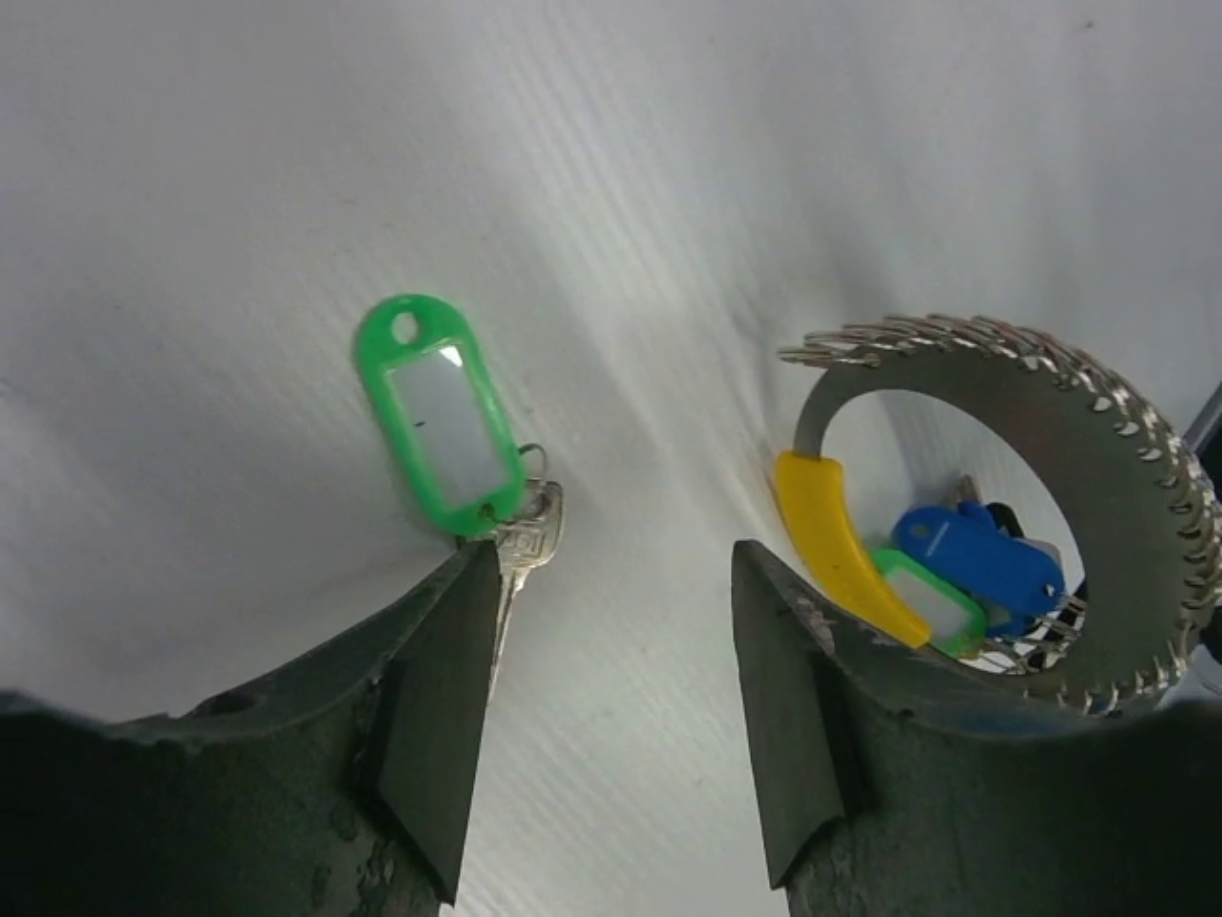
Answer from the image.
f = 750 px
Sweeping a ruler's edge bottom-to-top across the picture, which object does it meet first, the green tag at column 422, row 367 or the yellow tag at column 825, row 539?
the yellow tag

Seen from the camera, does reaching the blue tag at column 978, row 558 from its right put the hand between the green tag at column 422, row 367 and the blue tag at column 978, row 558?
no

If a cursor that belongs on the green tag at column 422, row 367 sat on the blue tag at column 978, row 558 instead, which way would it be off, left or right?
right

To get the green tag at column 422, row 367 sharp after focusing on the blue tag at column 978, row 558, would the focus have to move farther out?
no

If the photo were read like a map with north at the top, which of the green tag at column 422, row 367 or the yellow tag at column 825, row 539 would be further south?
the yellow tag

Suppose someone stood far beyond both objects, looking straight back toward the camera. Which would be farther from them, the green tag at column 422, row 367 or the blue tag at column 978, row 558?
the green tag

